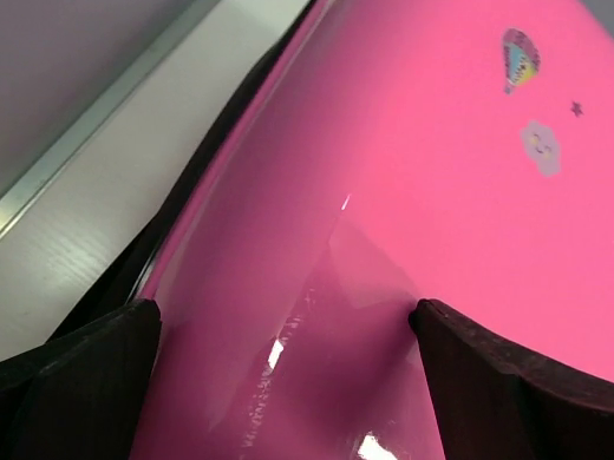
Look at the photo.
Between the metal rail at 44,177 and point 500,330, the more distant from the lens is the metal rail at 44,177.
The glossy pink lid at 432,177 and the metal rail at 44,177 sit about 262 mm from each other.
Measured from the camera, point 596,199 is 201 mm away.
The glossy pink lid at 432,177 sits 161 mm from the camera.
